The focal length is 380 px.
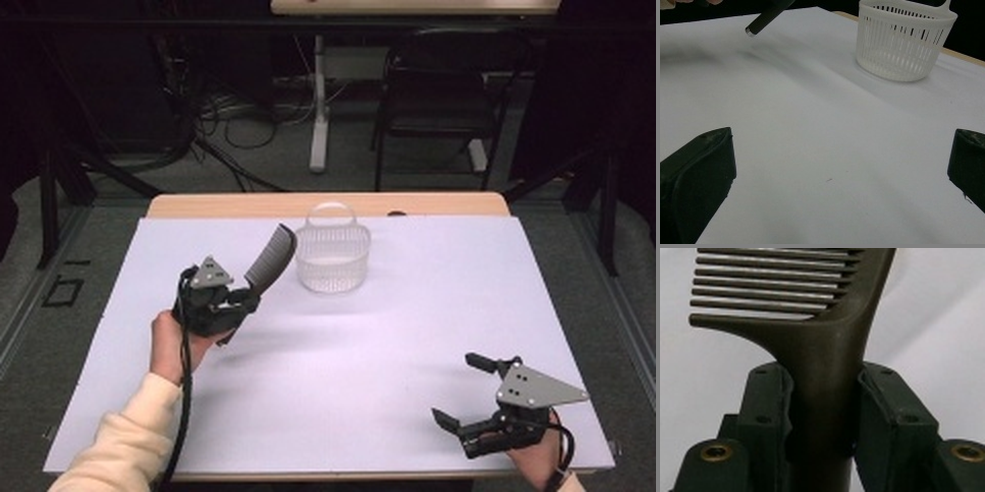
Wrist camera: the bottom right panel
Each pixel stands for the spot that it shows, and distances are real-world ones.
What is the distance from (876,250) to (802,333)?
28 mm

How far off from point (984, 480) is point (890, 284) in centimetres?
21.1

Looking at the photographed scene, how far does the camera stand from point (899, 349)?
230 millimetres

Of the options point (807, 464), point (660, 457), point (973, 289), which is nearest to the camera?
point (807, 464)

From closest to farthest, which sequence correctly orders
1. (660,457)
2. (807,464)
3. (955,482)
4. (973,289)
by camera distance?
(955,482), (807,464), (660,457), (973,289)

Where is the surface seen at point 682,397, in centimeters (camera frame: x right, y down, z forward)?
(-7.6, 1.5, 20.3)

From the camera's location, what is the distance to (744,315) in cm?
9.7

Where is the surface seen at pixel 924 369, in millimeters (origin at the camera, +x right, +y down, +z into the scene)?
(57, 0, 223)

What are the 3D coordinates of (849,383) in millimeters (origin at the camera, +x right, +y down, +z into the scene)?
(7, 3, 98)

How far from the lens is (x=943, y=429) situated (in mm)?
201

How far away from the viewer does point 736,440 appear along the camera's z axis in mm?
75

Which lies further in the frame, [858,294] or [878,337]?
[878,337]

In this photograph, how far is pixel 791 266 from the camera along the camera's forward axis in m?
0.095

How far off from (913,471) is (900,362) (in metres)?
0.151

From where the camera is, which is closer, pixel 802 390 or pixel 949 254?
pixel 802 390

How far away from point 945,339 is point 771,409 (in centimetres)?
17.9

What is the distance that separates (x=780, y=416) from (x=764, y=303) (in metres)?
0.030

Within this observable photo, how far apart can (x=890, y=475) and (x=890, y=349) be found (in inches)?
6.19

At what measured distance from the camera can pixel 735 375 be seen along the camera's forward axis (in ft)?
0.696

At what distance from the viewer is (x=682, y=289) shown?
25.0cm

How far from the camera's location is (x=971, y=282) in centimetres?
26.6

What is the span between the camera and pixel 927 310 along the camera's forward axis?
249 millimetres

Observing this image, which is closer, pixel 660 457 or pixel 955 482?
pixel 955 482
